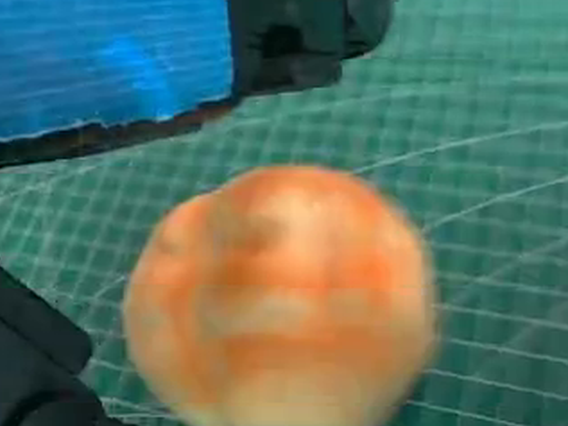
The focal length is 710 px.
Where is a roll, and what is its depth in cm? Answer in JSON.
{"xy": [280, 312], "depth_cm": 15.2}
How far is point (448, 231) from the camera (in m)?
0.206
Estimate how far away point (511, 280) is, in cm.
19.3
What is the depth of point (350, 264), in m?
0.153
